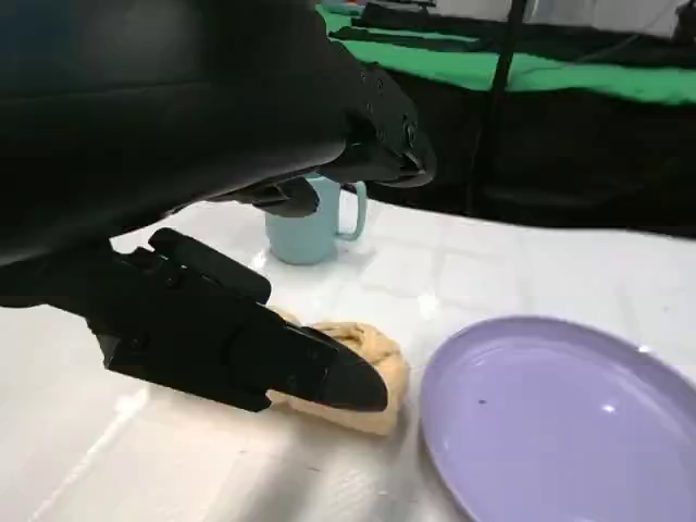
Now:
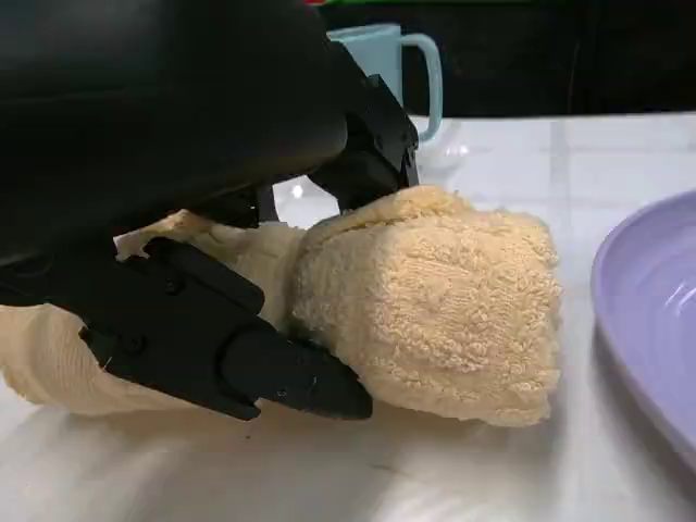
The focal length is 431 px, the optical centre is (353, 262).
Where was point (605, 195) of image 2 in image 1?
[458, 298]
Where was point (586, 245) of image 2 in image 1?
[437, 338]
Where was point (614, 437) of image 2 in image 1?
[421, 455]
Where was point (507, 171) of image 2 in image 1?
[404, 265]
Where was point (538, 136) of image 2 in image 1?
[431, 233]
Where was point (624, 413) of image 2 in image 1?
[428, 443]
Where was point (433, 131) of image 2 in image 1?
[358, 232]
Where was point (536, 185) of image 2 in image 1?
[420, 282]
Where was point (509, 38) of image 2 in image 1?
[430, 114]
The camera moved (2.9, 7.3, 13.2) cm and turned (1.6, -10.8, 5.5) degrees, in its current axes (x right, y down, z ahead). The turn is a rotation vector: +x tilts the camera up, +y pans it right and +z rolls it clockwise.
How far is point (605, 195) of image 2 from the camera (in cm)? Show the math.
In image 1: (458, 298)
Lens distortion: small
Without the rotation = (458, 298) rotated by (-1.6, 10.8, -5.5) degrees = (554, 298)
Shift in y = 298 - 195 = 103 px
Pixels from centre = 298 - 262 = 36 px
Depth = (focal length · move down - pixels from centre · move ahead) / shift = (431 · 7.3 - 36 · 13.2) / 103 = (3146.3 - 475.2) / 103 = 2671.1 / 103 = 25.9 cm
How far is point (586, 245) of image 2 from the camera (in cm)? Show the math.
In image 1: (437, 338)
Lens distortion: small
Without the rotation = (437, 338) rotated by (-1.6, 10.8, -5.5) degrees = (534, 342)
Shift in y = 342 - 245 = 97 px
Pixels from centre = 342 - 262 = 80 px
Depth = (focal length · move down - pixels from centre · move ahead) / shift = (431 · 7.3 - 80 · 13.2) / 97 = (3146.3 - 1056) / 97 = 2090.3 / 97 = 21.5 cm
